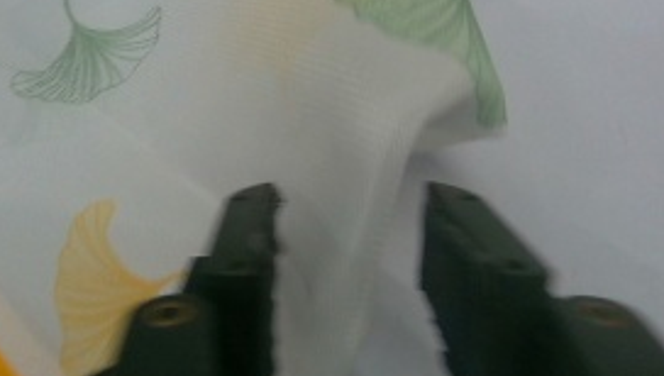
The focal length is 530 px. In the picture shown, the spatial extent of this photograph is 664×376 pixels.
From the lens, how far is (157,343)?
0.063 meters

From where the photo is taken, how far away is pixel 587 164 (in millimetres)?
148

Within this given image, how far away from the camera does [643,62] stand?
6.33 inches

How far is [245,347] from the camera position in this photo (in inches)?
2.99

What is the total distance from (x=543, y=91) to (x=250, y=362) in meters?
0.124

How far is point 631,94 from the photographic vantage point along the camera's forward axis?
0.156m

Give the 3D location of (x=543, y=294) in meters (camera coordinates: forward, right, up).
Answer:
(0.073, 0.029, -0.014)

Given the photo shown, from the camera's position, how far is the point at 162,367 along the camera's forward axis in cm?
5.9

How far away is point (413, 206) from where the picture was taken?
13.1 centimetres

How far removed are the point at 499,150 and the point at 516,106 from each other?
0.69 inches

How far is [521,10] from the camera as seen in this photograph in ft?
0.568

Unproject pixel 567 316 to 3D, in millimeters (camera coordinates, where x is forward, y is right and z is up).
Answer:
(70, 30, -17)

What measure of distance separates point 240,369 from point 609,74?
140 mm

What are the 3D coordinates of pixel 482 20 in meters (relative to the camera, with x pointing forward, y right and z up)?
(0.173, 0.048, 0.053)

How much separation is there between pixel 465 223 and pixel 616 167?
84 millimetres

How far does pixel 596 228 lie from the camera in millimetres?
140

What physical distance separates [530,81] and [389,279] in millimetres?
81
